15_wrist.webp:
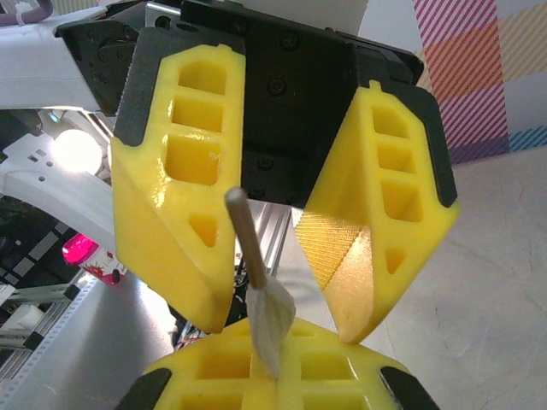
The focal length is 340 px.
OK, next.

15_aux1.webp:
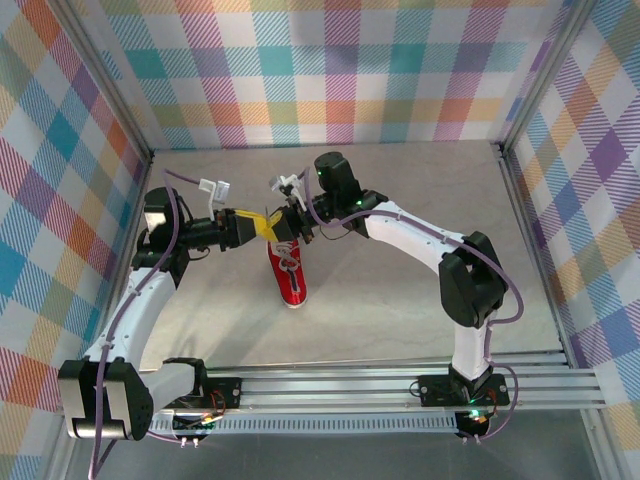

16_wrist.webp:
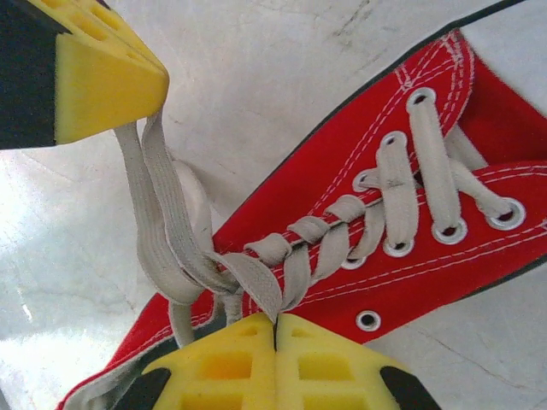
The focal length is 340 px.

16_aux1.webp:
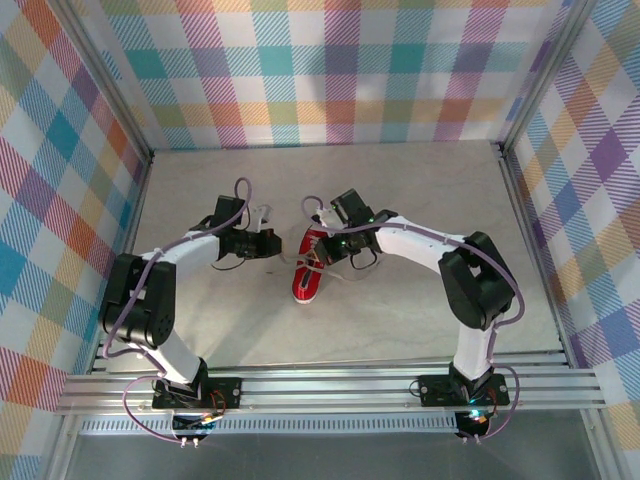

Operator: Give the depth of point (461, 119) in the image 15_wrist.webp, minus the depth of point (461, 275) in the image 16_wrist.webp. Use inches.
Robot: 16.3 in
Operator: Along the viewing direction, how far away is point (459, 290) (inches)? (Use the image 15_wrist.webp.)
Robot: Roughly 14.0 in
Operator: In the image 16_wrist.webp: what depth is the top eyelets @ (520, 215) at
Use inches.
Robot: Roughly 3.8 in
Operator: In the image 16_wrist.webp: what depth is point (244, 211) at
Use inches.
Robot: Roughly 5.7 in
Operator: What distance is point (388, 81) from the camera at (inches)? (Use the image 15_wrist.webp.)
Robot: Roughly 3.9 in
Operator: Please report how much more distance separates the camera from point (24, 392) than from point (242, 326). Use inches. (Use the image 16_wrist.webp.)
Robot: Roughly 7.0 in
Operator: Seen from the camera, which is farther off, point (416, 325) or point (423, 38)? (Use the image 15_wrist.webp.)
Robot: Point (423, 38)
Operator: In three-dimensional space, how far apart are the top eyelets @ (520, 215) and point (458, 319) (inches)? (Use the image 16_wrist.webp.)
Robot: Roughly 2.3 in
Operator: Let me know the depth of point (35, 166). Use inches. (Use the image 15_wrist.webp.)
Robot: Roughly 13.3 in
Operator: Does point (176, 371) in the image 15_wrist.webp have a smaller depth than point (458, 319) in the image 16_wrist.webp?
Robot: Yes
